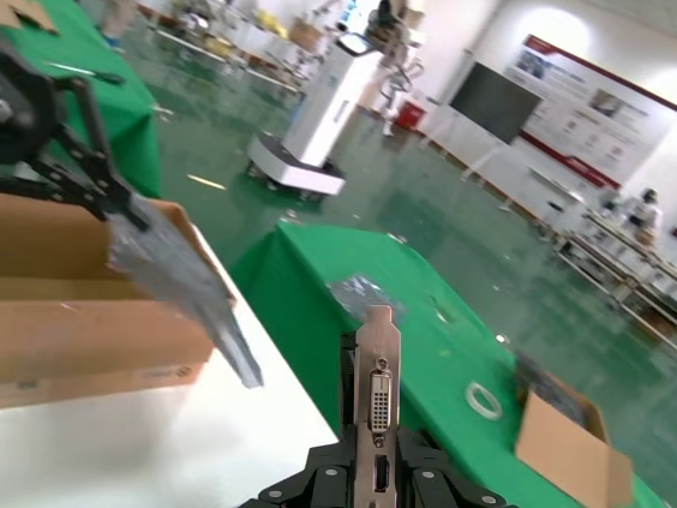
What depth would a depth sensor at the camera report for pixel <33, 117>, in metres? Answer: It's 0.34 m away.
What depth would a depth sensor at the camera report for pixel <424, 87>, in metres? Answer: It's 7.23 m away.
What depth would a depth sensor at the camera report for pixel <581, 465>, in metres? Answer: It's 1.03 m away.
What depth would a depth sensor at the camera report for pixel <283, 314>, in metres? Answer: It's 1.27 m away.
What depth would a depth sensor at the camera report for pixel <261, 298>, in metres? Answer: It's 1.34 m away.
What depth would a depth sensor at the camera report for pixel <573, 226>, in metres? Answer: It's 6.24 m away.
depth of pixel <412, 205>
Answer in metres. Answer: 4.91 m.
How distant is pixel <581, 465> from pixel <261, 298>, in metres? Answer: My estimate is 0.90 m.
